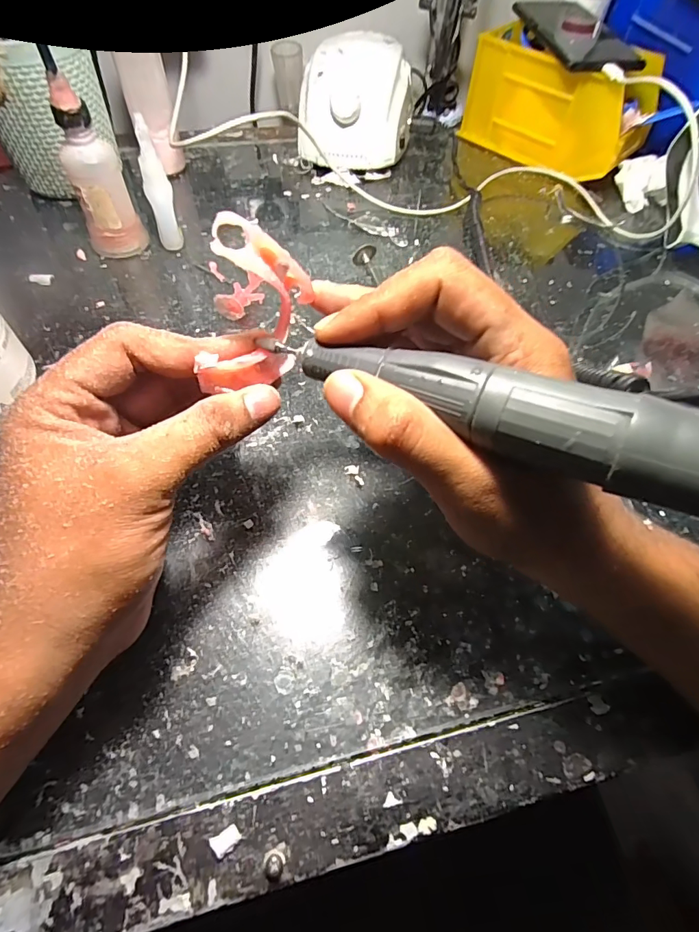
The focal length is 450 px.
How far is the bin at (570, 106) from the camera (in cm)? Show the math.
Edge pixels: (472, 68), (643, 144)
Actual span ≈ 19.2 cm
Span in pixels = √((643 − 472)² + (144 − 68)²) = 187 px
Depth = focal length × actual span ÷ span in pixels = 450 × 19.2 ÷ 187 = 46.2 cm
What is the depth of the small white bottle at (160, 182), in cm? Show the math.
Edge pixels: (133, 114), (178, 251)
Actual span ≈ 10.9 cm
Span in pixels = √((178 − 133)² + (251 − 114)²) = 144 px
Depth = focal length × actual span ÷ span in pixels = 450 × 10.9 ÷ 144 = 34.1 cm
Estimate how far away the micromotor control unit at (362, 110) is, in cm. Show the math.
Edge pixels: (355, 31), (355, 171)
Actual span ≈ 13.8 cm
Span in pixels = 171 − 31 = 140 px
Depth = focal length × actual span ÷ span in pixels = 450 × 13.8 ÷ 140 = 44.4 cm
